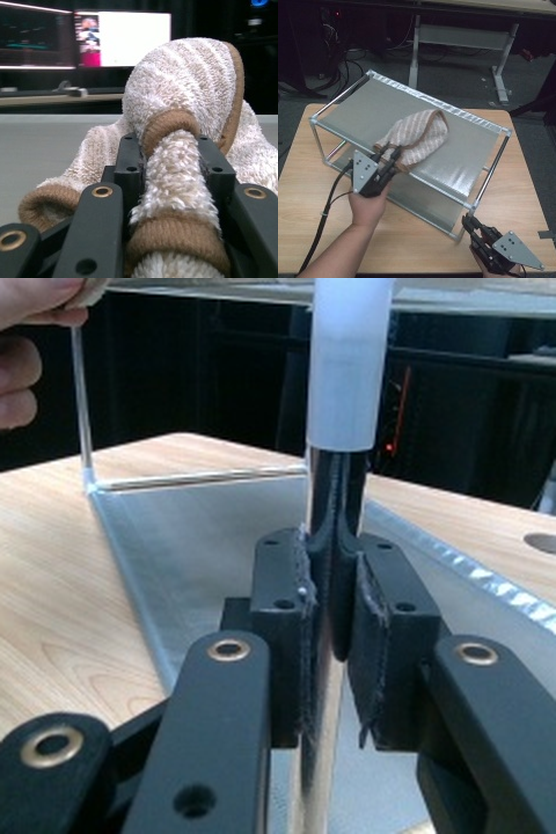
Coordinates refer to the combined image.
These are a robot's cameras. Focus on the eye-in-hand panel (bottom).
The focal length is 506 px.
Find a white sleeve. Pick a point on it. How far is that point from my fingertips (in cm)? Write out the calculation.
Where the fingertips would meet: at (321, 585), depth ~ 11.2 cm
White sleeve: at (348, 367), depth ~ 8.1 cm
Ahead = object depth - fingertip depth = 8.1 - 11.2 = -3.1 cm
Right of the fingertips ~ 0.2 cm
Down from the fingertips ~ -3.7 cm
Distance = sqrt(ahead**2 + right**2 + down**2) = sqrt((-3.1)**2 + 0.2**2 + (-3.7)**2) = 4.8 cm
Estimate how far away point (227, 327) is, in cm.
152.8
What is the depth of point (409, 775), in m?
0.228
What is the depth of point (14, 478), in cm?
56.3
